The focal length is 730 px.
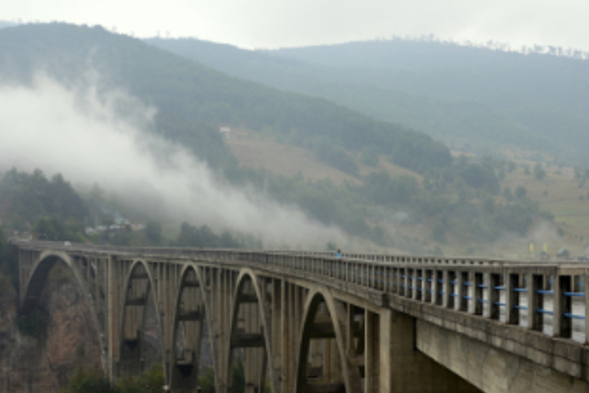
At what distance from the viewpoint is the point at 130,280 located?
5284 cm

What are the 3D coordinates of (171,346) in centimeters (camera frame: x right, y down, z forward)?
(-719, 895, 4386)

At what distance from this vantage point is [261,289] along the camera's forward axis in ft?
96.6

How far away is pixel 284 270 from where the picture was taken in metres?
27.2

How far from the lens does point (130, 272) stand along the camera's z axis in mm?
52094

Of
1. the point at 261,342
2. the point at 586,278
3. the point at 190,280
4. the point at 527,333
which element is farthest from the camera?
the point at 190,280

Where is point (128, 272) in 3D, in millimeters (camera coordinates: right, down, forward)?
(-11657, 5449, 52807)

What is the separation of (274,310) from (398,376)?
50.1 feet

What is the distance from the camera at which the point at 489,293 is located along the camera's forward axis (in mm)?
9906

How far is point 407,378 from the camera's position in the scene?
14058 mm

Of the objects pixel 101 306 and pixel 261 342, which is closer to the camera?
pixel 261 342

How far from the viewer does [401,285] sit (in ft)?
49.7

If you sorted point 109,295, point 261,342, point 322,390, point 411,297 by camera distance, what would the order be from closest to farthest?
1. point 411,297
2. point 322,390
3. point 261,342
4. point 109,295

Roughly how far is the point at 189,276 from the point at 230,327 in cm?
843

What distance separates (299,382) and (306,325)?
89.4 inches

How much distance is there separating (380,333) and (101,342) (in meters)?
48.0

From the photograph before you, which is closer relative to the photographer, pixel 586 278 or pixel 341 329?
pixel 586 278

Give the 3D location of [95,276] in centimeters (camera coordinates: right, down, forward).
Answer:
(-1614, 663, 6138)

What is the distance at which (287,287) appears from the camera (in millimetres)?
27056

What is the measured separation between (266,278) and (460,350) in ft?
59.9

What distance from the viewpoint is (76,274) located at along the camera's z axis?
215 ft

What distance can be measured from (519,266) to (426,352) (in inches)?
194

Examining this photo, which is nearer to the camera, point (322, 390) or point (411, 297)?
point (411, 297)
